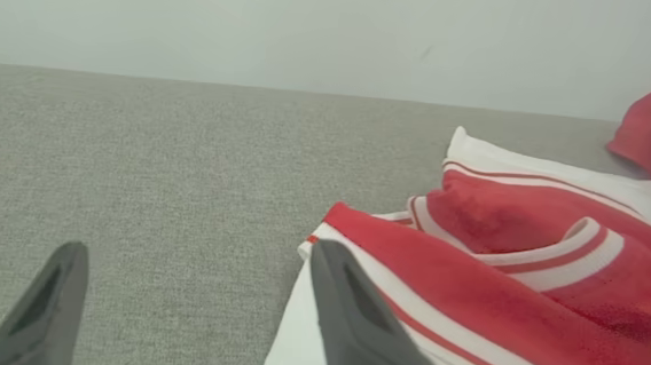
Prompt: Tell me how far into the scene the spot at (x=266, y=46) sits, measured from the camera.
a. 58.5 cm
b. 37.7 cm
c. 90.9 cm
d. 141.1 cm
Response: a

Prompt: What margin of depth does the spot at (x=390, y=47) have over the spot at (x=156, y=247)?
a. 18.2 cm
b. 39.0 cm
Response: b

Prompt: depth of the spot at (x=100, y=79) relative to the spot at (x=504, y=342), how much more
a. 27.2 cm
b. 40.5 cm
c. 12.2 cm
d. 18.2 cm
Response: d

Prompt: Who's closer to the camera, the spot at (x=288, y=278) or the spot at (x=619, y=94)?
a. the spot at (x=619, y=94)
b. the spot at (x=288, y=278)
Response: b

